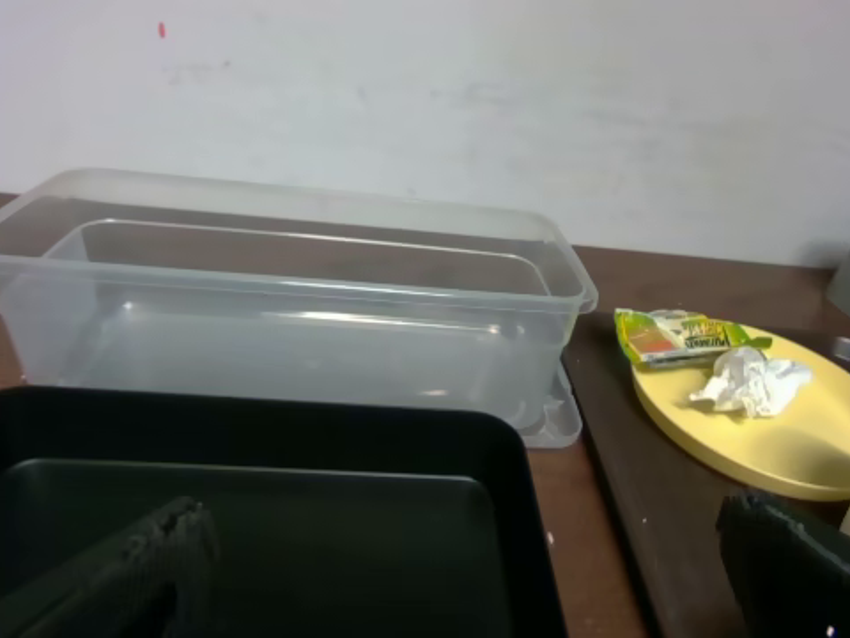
### Estimate how much forward motion is left before the fingertips draw even with the black tray @ x=370, y=502. (Unit: meters) Number only.
0.158

### Is the black tray @ x=370, y=502 sitting left or right of the fingertips?
left

